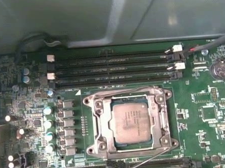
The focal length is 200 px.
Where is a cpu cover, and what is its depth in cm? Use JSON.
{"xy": [101, 123], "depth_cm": 22.0}
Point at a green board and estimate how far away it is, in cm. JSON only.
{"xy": [212, 106], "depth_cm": 23.0}
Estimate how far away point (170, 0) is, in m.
0.146
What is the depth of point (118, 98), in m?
0.227
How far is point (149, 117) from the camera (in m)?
0.221
